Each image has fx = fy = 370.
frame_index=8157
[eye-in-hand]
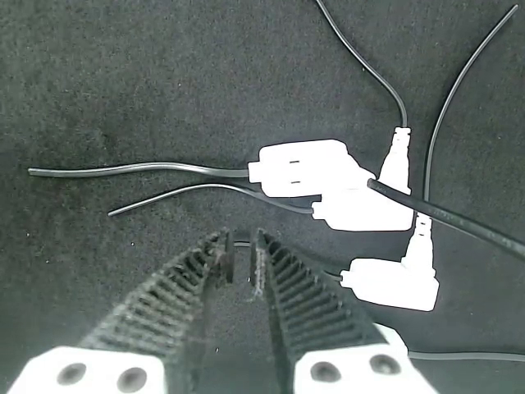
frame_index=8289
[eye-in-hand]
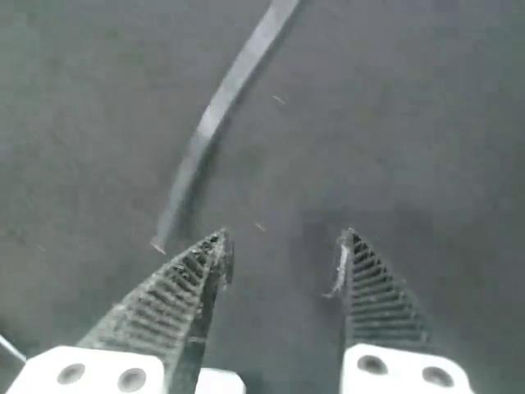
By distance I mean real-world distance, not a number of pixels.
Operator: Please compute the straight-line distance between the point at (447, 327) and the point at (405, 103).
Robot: 0.11 m
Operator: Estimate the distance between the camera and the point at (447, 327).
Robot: 0.18 m
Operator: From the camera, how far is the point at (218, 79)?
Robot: 0.17 m
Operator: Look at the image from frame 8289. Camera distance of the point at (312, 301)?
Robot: 0.18 m
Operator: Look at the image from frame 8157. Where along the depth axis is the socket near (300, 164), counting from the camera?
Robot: 0.22 m
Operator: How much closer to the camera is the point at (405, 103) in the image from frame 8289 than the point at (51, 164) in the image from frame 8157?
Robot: 0.06 m
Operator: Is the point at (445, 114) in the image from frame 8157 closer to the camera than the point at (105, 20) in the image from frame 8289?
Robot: Nope
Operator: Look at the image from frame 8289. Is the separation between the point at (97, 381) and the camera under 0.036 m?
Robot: Nope
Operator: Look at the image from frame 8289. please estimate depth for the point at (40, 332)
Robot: 0.18 m
